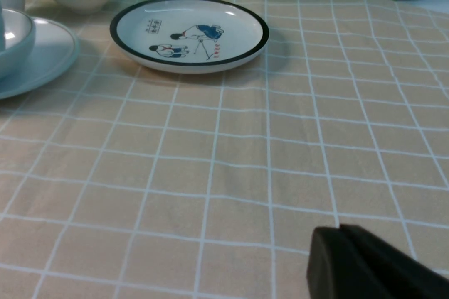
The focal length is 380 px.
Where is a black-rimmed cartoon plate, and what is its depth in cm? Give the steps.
Position in the image: (186, 36)
Edges: (112, 36), (268, 36)
Size in pixels = 268 − 112 = 156 px
True size ≈ 18.4 cm
Depth = focal length × true size ÷ size in pixels = 380 × 18.4 ÷ 156 = 44.8 cm
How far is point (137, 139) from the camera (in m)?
0.342
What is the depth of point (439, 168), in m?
0.332
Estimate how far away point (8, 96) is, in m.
0.352
